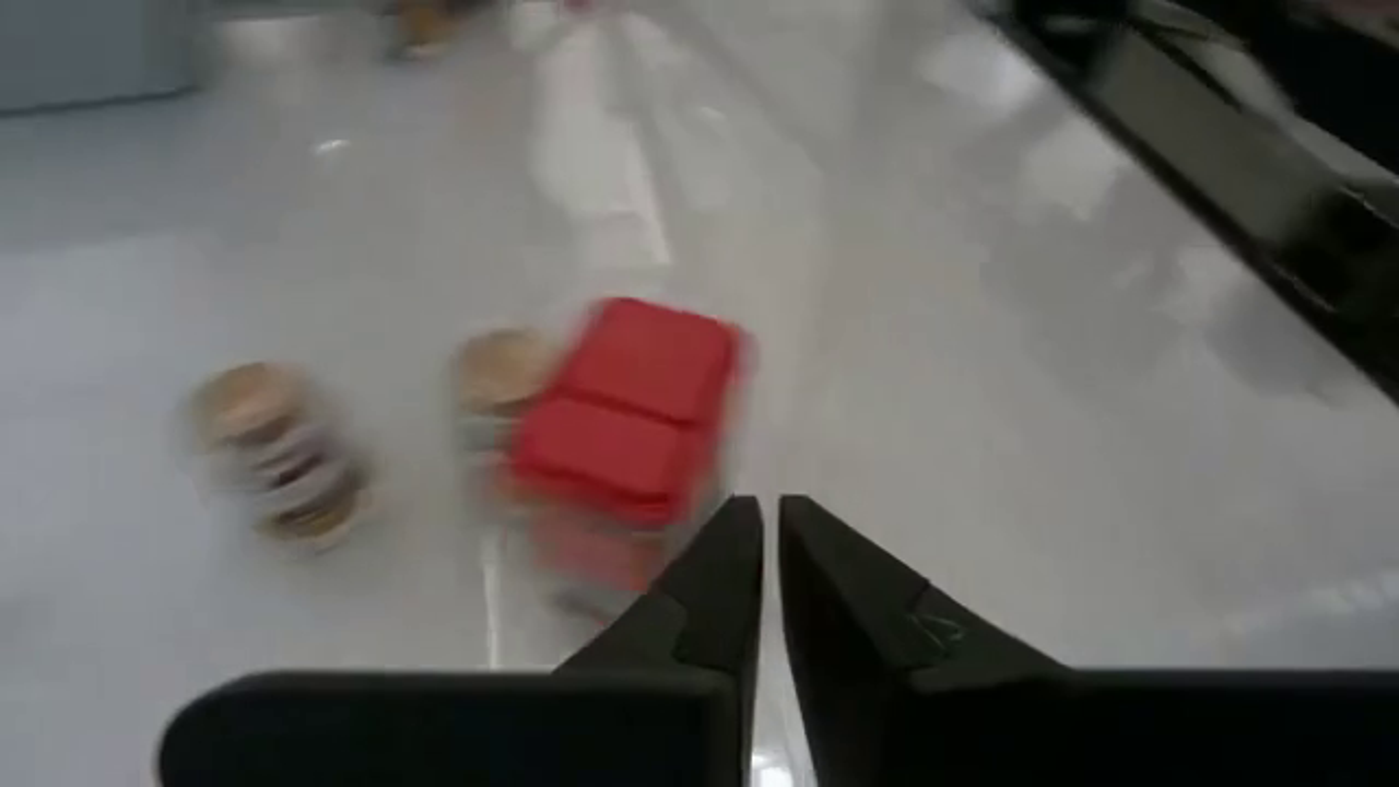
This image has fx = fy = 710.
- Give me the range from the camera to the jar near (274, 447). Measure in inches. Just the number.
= 7.8
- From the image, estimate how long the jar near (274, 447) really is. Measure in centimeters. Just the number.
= 6.4
